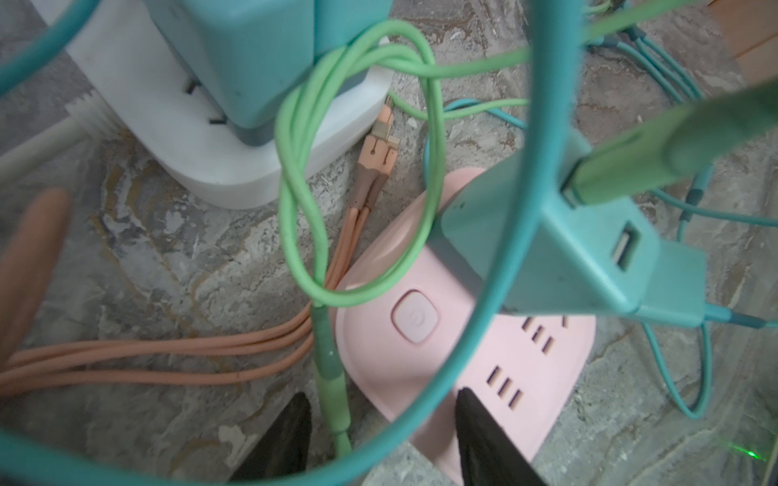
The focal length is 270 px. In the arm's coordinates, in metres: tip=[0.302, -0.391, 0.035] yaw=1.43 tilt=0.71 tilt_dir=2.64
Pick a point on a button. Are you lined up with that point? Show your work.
Button: pixel (414, 314)
Going straight down, the gripper lands at: (379, 406)
Error right in the picture: about 0.011 m
Error up in the picture: about 0.029 m
Picture right, in the arm's axes = (cos(yaw), sin(yaw)) = (cos(1.43), sin(1.43)) = (0.140, 0.990)
Picture up, in the arm's axes = (-sin(yaw), cos(yaw)) = (-0.990, 0.140)
Move = error right * picture right + error up * picture up = 0.011 * (0.140, 0.990) + 0.029 * (-0.990, 0.140) = (-0.027, 0.015) m
Goal = tip + move = (0.302, -0.391) + (-0.027, 0.015) = (0.275, -0.376) m
Distance to move = sqrt((-0.027)^2 + 0.015^2) = 0.031 m
Lined up (within 0.02 m)? 0.031 >= 0.02, so no
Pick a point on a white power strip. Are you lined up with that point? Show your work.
White power strip: pixel (120, 51)
Going straight down, the gripper lands at: (379, 406)
Error right in the picture: about -0.083 m
Error up in the picture: about 0.102 m
Picture right, in the arm's axes = (cos(yaw), sin(yaw)) = (cos(1.43), sin(1.43)) = (0.140, 0.990)
Picture up, in the arm's axes = (-sin(yaw), cos(yaw)) = (-0.990, 0.140)
Move = error right * picture right + error up * picture up = -0.083 * (0.140, 0.990) + 0.102 * (-0.990, 0.140) = (-0.113, -0.068) m
Goal = tip + move = (0.302, -0.391) + (-0.113, -0.068) = (0.189, -0.459) m
Distance to move = sqrt((-0.113)^2 + (-0.068)^2) = 0.132 m
Lined up (within 0.02 m)? 0.132 >= 0.02, so no
